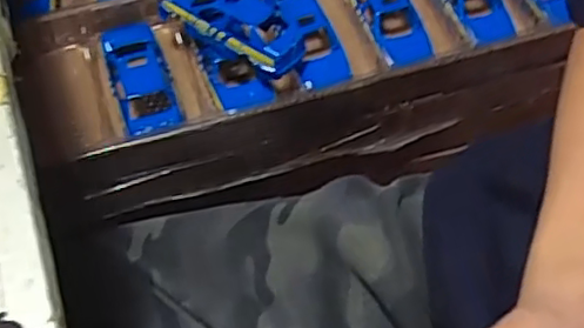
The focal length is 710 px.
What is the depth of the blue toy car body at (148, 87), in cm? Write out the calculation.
Edge pixels: (123, 26), (158, 132)
Real size ≈ 9.6 cm
Size in the image = √((158 − 123)² + (132 − 26)²) = 112 px
Depth = focal length × real size / size in the image = 710 × 9.6 / 112 = 60.9 cm
